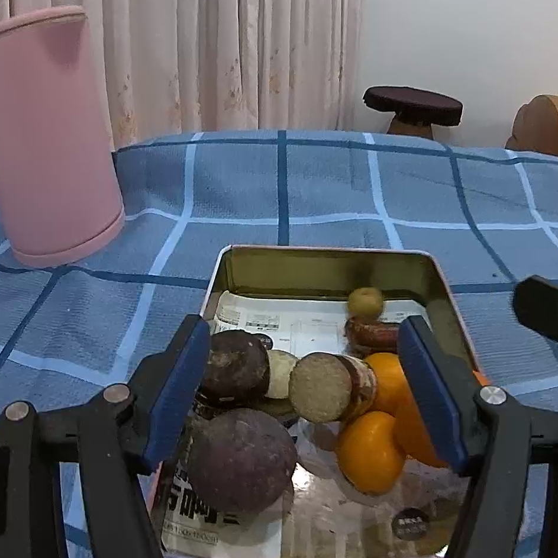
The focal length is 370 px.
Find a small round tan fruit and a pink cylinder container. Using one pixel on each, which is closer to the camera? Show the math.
Small round tan fruit: at (364, 304), depth ≈ 23.8 cm
Pink cylinder container: at (59, 202), depth ≈ 26.8 cm
Depths: 23.8 < 26.8
Closer to the camera: small round tan fruit
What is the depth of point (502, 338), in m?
0.231
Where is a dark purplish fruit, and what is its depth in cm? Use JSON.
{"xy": [243, 456], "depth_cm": 11.7}
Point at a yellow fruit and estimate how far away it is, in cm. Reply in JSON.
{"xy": [371, 459], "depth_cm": 13.5}
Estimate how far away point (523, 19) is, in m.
1.777
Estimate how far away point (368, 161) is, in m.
0.404
